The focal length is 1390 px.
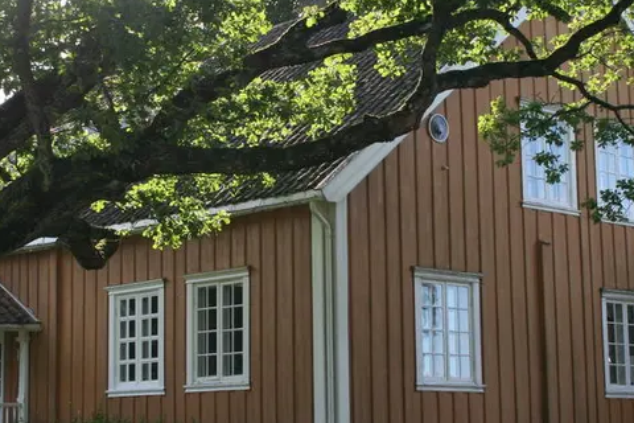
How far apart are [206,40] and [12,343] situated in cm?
1291

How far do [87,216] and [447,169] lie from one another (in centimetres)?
631

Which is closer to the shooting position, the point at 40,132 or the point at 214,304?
the point at 40,132

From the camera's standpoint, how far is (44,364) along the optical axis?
23806 mm

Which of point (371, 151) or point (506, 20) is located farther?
point (371, 151)

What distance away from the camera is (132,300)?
73.7ft

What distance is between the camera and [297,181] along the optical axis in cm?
1918

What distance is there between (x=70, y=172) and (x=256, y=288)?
772 cm

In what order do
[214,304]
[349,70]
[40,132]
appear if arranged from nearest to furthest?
[40,132] < [349,70] < [214,304]

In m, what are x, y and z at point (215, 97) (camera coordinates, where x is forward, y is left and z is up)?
(13.42, 0.98, 1.11)

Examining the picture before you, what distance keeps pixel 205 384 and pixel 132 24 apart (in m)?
9.94

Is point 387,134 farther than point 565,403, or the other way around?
point 565,403

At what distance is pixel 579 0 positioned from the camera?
15.6m

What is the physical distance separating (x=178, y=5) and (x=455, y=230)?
906 cm

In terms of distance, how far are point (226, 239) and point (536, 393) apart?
5.52m

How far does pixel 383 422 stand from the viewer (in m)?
19.4

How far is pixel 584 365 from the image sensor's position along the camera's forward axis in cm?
2286

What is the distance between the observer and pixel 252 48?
18076mm

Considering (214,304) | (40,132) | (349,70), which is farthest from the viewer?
(214,304)

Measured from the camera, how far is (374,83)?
70.3 ft

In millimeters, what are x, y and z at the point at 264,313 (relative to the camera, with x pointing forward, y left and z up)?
(20049, 755, -1479)

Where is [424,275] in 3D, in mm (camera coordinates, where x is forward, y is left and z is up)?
(20540, -1588, -946)

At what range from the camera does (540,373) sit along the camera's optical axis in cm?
2207
